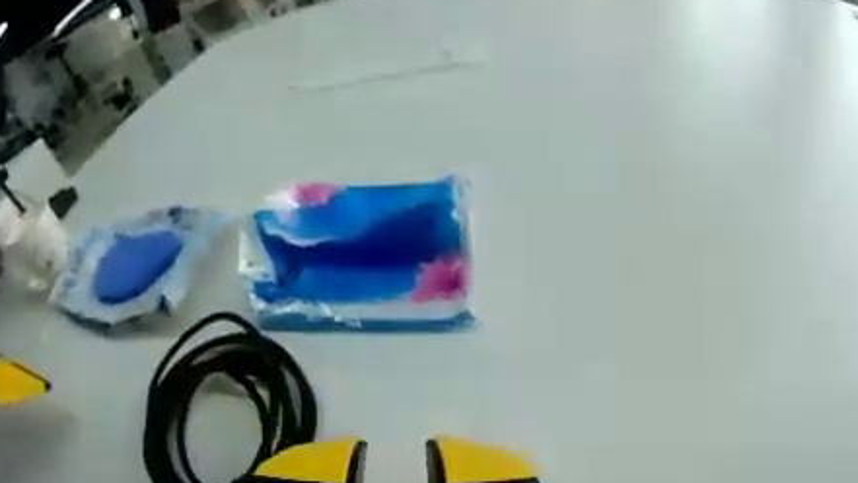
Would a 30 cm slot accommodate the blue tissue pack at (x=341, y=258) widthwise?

yep

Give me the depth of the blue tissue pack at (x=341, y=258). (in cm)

Depth: 23.0 cm.

